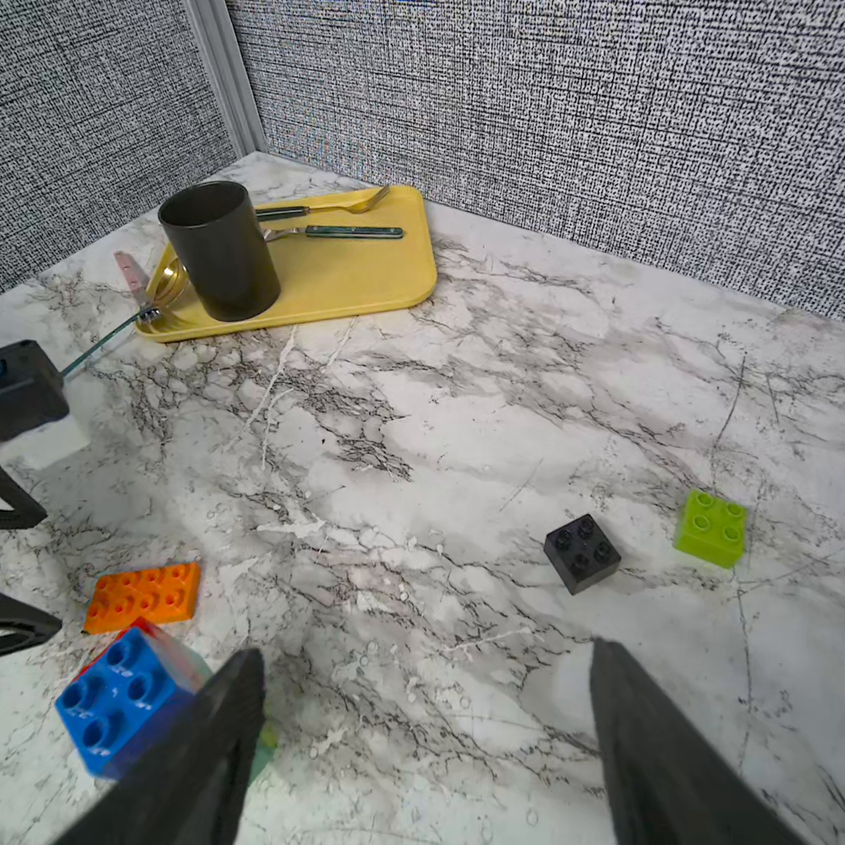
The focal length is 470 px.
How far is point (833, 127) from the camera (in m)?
0.365
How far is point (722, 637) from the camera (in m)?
0.265
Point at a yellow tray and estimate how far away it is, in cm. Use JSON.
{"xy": [339, 277], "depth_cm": 51.1}
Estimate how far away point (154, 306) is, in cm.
48.3
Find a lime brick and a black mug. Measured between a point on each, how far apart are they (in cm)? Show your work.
Lime brick: pixel (710, 532), depth ≈ 28.2 cm
Black mug: pixel (208, 244), depth ≈ 41.9 cm
Gap across the image ≈ 41.6 cm
Depth gap = 41.9 - 28.2 = 13.7 cm
Distance = √(gap across the image² + depth gap²) = √(41.6² + 13.7²) = 43.8 cm
